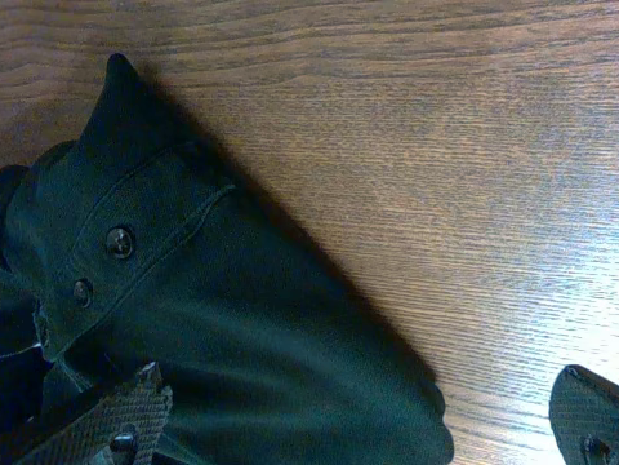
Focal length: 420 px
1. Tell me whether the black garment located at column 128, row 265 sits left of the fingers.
Yes
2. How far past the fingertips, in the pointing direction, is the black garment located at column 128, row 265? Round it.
Looks like 8 centimeters.
